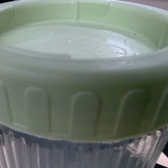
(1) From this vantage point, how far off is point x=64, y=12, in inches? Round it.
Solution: about 4 inches
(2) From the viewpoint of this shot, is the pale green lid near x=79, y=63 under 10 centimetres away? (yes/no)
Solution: yes
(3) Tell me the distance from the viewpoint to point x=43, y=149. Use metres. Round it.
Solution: about 0.05 metres
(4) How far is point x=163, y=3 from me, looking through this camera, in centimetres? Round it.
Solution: about 135 centimetres
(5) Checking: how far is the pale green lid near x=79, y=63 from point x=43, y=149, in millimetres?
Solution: about 27 millimetres
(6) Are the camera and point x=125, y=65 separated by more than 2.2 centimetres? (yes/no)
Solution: yes
